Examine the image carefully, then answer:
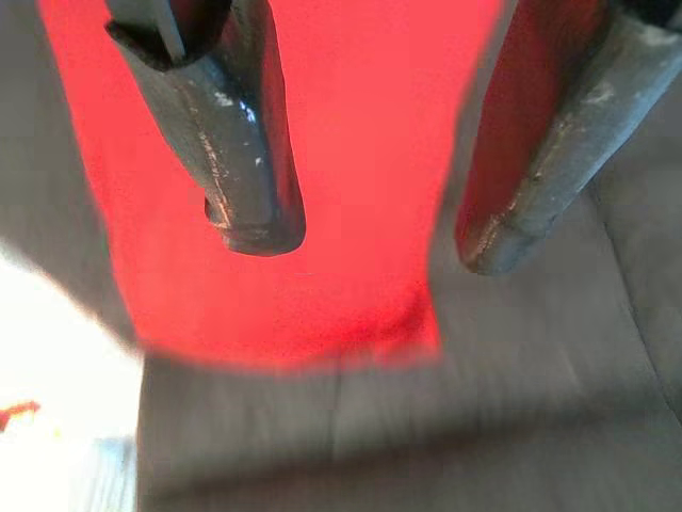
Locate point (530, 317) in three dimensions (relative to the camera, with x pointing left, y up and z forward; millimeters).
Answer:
(-241, -74, 541)

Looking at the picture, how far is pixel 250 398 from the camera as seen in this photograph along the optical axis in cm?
54.0

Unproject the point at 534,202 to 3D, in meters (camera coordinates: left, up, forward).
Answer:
(-0.032, 0.010, 0.070)

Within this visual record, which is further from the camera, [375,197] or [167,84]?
[375,197]

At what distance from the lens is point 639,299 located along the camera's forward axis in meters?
0.552

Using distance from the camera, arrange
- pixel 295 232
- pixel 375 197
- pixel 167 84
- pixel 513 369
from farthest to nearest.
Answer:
pixel 513 369, pixel 375 197, pixel 295 232, pixel 167 84

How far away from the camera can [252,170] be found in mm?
63

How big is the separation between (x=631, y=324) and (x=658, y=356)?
0.161ft

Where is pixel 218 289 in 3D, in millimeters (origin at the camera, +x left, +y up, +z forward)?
(141, -33, 475)

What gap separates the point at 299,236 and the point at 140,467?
0.625 meters

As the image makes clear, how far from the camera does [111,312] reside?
55.7cm

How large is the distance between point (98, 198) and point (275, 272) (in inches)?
7.42

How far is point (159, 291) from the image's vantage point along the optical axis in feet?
1.592

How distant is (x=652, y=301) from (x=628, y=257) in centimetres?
6.5

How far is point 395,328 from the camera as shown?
535mm

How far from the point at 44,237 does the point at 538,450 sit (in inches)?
23.40

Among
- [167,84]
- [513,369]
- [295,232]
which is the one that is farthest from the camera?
[513,369]

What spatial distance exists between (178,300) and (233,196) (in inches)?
18.16

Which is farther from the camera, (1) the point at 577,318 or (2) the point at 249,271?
(1) the point at 577,318

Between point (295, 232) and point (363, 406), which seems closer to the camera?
point (295, 232)

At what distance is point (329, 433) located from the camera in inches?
20.88

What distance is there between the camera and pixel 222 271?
0.459m

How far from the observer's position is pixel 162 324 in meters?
0.530
